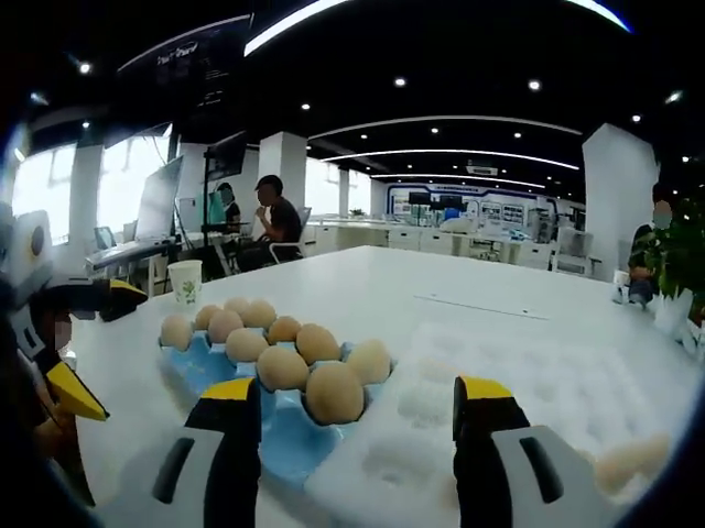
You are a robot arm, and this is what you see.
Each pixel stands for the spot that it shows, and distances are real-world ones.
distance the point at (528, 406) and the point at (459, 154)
251.6 in.

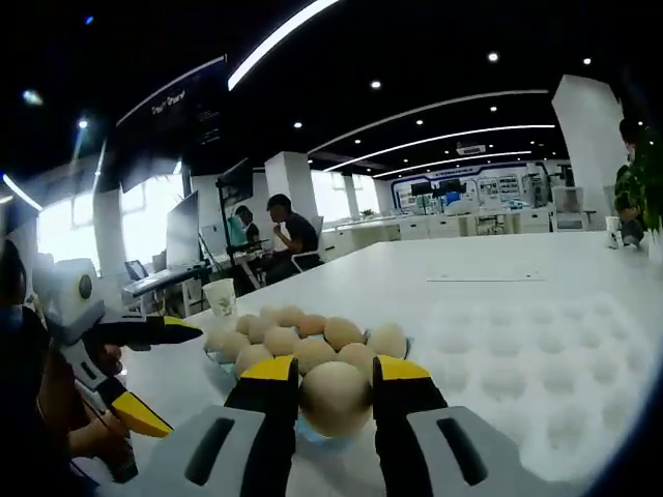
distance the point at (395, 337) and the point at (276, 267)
77.1 in.

